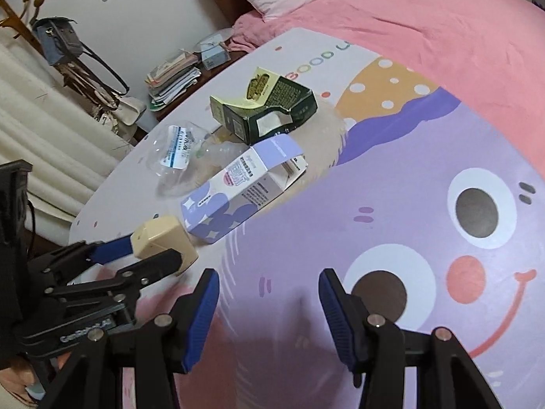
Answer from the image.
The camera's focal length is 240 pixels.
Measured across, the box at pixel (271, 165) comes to 45 mm.
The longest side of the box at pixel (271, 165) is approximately 113 mm.
